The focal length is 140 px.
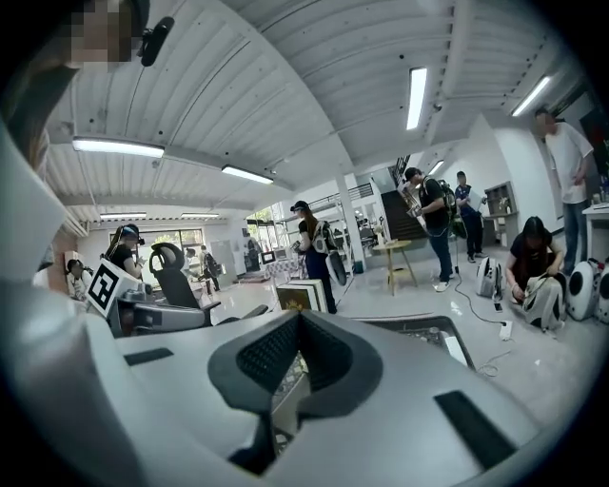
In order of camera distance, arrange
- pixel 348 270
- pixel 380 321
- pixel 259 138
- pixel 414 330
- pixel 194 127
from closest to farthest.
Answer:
1. pixel 414 330
2. pixel 380 321
3. pixel 194 127
4. pixel 259 138
5. pixel 348 270

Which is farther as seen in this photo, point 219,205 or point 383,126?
point 219,205

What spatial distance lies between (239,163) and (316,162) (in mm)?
1748

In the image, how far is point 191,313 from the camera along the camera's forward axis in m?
0.157

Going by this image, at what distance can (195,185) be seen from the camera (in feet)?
9.033

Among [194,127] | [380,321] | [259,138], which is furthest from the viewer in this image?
[259,138]

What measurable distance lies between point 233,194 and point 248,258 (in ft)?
7.590

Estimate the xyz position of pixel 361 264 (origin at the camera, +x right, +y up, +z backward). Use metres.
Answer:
(1.424, -0.607, -3.364)

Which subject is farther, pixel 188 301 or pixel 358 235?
pixel 358 235

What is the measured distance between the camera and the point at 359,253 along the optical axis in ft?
11.481

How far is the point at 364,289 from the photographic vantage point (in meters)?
2.295

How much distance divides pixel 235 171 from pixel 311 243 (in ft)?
6.141

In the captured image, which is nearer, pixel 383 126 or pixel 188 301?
pixel 188 301

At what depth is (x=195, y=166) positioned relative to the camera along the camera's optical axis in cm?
217.5

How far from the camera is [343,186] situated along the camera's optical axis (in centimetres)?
356.6

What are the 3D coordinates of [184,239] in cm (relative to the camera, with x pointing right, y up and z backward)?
(-443.9, 4.0, -444.6)

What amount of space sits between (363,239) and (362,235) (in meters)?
0.112

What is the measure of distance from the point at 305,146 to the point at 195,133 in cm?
186.8

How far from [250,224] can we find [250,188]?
163.5 centimetres

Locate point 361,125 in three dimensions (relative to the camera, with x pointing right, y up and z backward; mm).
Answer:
(1046, 2089, -2080)

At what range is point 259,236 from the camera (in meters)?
5.093

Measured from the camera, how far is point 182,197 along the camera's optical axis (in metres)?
3.032

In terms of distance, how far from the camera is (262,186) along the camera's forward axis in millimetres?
3783
